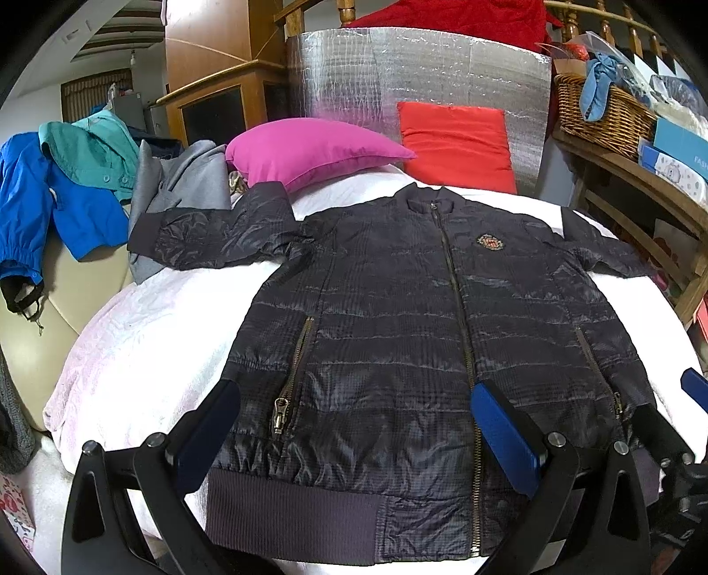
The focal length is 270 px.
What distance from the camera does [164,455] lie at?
2.16 inches

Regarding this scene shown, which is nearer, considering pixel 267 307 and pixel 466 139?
pixel 267 307

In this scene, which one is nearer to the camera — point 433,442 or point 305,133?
point 433,442

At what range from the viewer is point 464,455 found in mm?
166

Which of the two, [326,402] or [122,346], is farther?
[122,346]

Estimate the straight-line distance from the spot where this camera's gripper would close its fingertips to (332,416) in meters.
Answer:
0.09

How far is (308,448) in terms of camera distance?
18.3 centimetres

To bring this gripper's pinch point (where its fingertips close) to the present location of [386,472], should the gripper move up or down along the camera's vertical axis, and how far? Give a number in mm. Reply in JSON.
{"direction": "down", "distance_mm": 86}

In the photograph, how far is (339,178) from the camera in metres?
0.58

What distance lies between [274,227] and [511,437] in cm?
38.3

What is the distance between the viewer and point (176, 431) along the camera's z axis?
0.07 m

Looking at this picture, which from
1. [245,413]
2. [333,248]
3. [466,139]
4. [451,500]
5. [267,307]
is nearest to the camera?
[451,500]

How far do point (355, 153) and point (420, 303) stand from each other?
0.38m

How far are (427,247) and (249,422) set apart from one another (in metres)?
0.33

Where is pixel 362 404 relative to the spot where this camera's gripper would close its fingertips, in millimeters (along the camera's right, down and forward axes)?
(7, 45, 74)

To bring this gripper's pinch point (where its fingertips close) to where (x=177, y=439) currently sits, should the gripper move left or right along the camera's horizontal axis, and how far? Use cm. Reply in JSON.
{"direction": "left", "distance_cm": 5.4}

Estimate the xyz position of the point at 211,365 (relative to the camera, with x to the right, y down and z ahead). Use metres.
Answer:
(-0.170, 0.074, 0.285)

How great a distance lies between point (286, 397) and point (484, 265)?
30.6cm

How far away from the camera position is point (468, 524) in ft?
0.43

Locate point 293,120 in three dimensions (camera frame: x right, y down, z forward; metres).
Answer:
(-0.144, -0.434, 0.529)

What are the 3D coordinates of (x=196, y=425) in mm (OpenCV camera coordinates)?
(-51, 40, 71)

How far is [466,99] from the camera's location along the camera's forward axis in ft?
2.32

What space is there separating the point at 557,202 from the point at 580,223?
75.3cm

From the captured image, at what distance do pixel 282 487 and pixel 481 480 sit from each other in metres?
0.15

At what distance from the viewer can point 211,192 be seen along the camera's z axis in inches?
20.79

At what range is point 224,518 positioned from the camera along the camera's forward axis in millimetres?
141

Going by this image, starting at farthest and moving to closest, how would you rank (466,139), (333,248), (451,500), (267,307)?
(466,139), (333,248), (267,307), (451,500)
